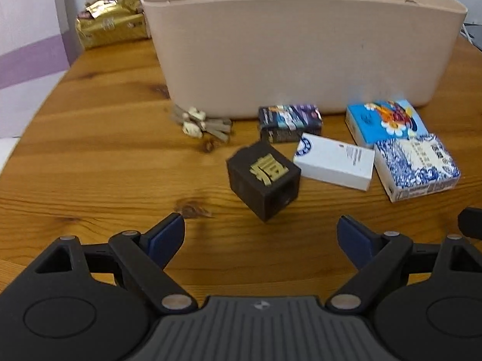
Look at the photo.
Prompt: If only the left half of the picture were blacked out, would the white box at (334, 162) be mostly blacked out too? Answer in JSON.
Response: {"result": "no"}

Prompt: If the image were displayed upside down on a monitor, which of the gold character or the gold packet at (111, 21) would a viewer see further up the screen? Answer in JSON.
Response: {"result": "the gold character"}

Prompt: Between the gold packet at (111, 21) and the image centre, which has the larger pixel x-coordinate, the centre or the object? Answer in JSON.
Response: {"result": "the centre"}

